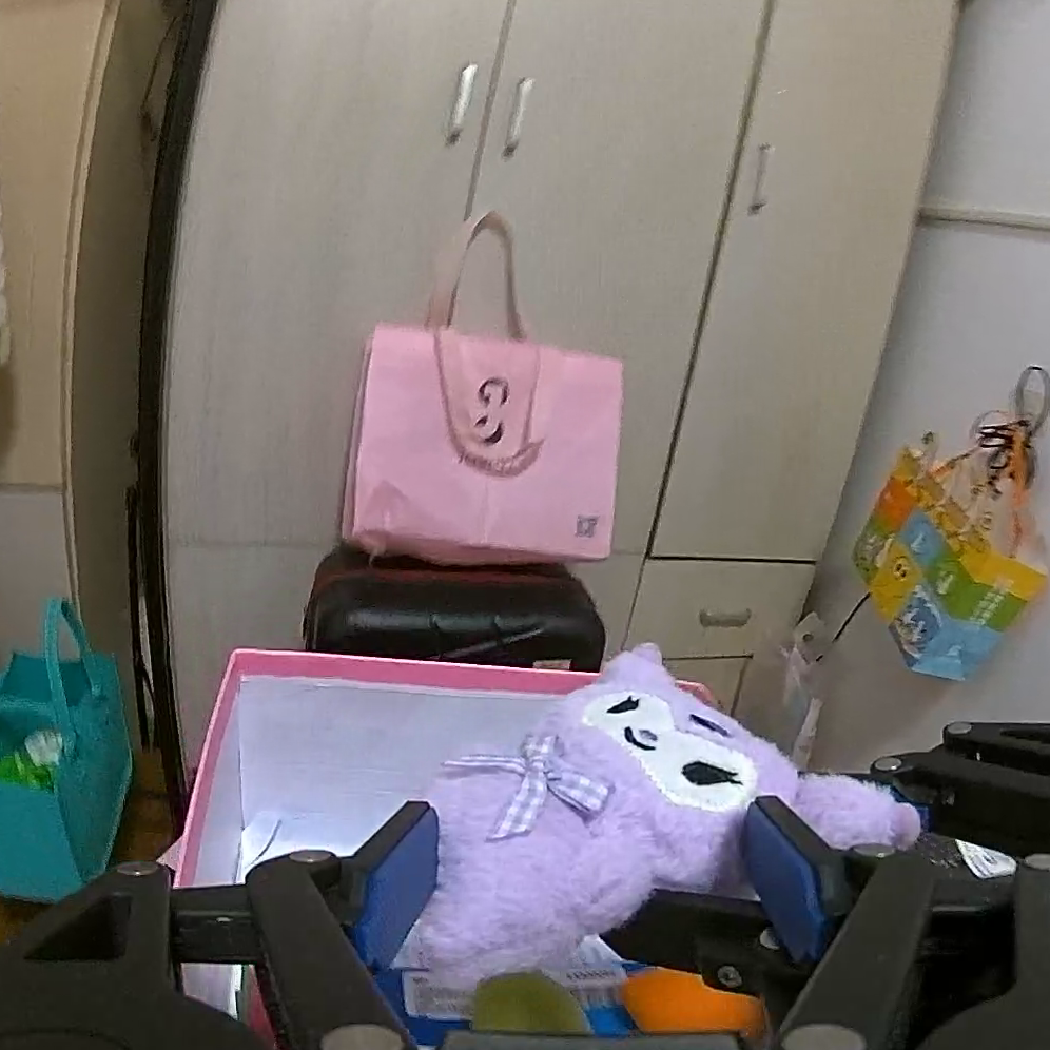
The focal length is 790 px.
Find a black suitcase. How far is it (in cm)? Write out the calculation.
Position in the image: (387, 608)
Edges: (309, 597), (601, 622)
Span in pixels = sqrt((601 - 309)^2 + (622 - 597)^2) = 293 px
True span: about 35.3 cm
Depth = focal length * true span / span in pixels = 790 * 35.3 / 293 = 95.2 cm
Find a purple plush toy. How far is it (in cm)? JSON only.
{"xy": [633, 784], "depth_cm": 15.8}
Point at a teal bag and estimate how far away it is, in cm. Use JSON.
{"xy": [30, 841], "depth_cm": 69.5}
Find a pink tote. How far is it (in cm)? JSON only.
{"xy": [486, 447], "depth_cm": 90.1}
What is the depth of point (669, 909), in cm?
14.4
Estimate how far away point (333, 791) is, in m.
0.33
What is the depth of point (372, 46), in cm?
70.8
